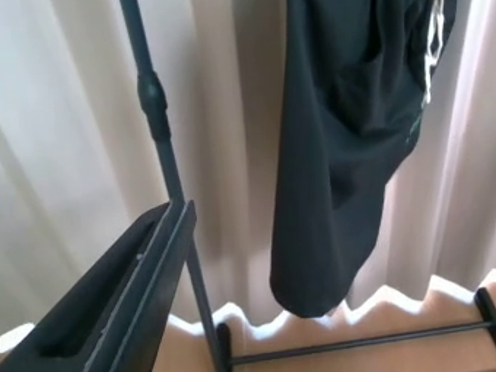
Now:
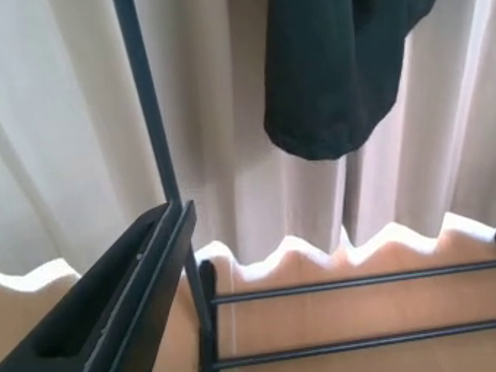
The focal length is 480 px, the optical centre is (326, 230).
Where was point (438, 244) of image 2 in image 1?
[424, 306]
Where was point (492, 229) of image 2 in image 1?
[471, 293]
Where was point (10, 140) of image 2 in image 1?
[63, 243]
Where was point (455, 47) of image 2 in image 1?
[435, 164]
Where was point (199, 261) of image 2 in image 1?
[215, 322]
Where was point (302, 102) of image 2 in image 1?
[311, 291]
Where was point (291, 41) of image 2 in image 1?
[303, 257]
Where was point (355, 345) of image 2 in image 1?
out of view
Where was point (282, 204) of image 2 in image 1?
hidden
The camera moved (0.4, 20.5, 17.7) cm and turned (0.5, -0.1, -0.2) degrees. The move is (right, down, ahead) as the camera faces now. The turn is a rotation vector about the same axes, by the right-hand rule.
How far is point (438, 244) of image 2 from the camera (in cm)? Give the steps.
Match in image 1: (424, 306)
Lens distortion: small
With the camera's turn undone = (424, 306) rotated by (-0.5, 0.1, 0.2) degrees = (425, 311)
Shift in y = 311 - 244 = 67 px
Pixels from centre = 311 - 230 = 81 px
Depth = (focal length * move down - pixels from centre * move ahead) / shift = (480 * 20.5 - 81 * 17.7) / 67 = (9840 - 1433.7) / 67 = 8406.3 / 67 = 125.5 cm
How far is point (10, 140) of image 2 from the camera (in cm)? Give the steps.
Match in image 1: (63, 243)
Lens distortion: small
With the camera's turn undone = (63, 243) rotated by (-0.5, 0.1, 0.2) degrees = (64, 246)
Shift in y = 246 - 140 = 106 px
Pixels from centre = 246 - 230 = 16 px
Depth = (focal length * move down - pixels from centre * move ahead) / shift = (480 * 20.5 - 16 * 17.7) / 106 = (9840 - 283.2) / 106 = 9556.8 / 106 = 90.2 cm
